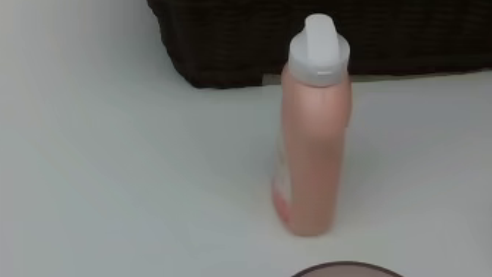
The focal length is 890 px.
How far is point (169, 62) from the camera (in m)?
0.561
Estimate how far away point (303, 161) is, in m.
0.431
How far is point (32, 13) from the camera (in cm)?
59.1
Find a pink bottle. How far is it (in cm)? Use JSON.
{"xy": [315, 81], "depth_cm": 40.7}
